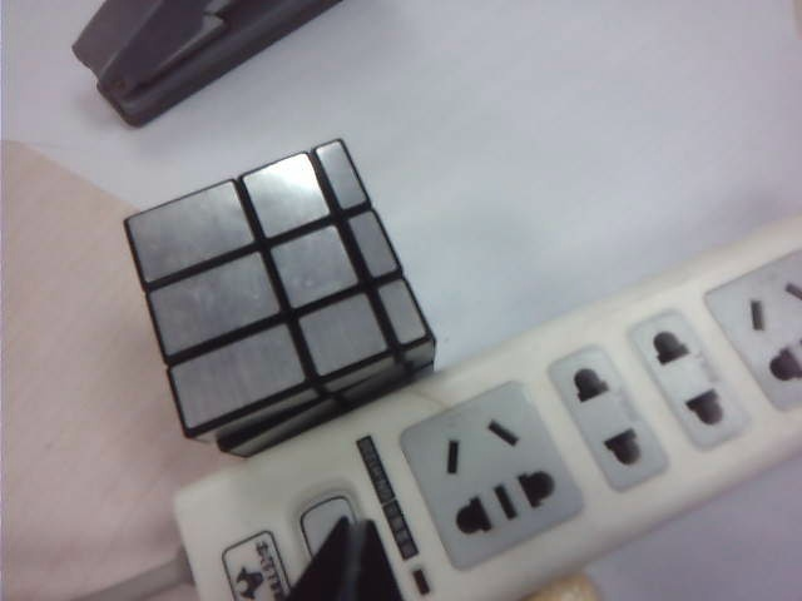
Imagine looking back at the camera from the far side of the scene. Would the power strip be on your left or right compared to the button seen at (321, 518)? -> Left.
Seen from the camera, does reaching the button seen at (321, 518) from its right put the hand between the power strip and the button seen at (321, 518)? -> Yes.
